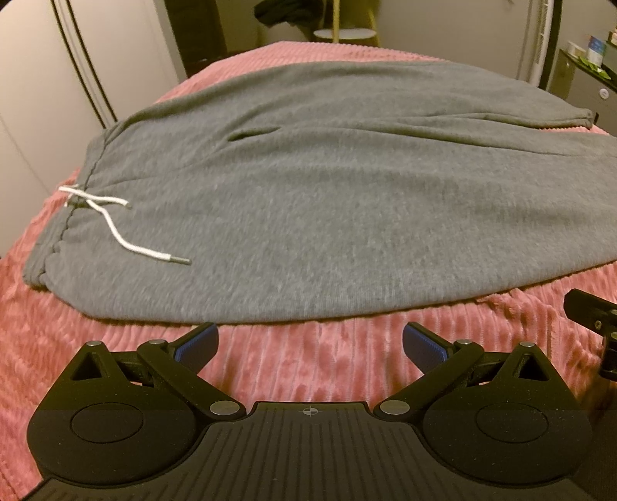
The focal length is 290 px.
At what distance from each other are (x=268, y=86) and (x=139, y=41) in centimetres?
108.9

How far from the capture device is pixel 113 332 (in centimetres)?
22.5

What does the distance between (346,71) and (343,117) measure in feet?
0.562

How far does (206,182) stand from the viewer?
32.4 centimetres

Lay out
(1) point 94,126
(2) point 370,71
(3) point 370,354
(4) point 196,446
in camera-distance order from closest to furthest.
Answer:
1. (4) point 196,446
2. (3) point 370,354
3. (2) point 370,71
4. (1) point 94,126

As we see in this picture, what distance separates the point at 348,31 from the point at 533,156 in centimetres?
175.7

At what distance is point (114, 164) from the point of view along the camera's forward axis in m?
0.385

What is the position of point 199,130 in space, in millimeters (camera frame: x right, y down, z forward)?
(-176, -199, 393)

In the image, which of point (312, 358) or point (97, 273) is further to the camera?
point (97, 273)

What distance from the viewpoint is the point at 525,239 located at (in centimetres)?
22.6

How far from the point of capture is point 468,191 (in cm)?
25.9

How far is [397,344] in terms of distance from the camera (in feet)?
0.649

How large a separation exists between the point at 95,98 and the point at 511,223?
1415 mm

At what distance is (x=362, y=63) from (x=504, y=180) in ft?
1.159

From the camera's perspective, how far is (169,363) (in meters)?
0.079

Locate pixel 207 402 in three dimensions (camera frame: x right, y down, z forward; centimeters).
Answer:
(-2.7, 3.7, 6.4)

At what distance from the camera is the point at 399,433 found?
0.053m

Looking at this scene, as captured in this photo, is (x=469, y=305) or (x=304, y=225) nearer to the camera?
(x=469, y=305)

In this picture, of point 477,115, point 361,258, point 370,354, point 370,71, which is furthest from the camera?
point 370,71

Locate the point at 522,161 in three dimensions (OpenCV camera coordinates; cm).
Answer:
(27.1, -12.7, 28.6)

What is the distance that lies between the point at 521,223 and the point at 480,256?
2.98 inches

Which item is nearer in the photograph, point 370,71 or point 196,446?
point 196,446

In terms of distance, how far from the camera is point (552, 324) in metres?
0.177
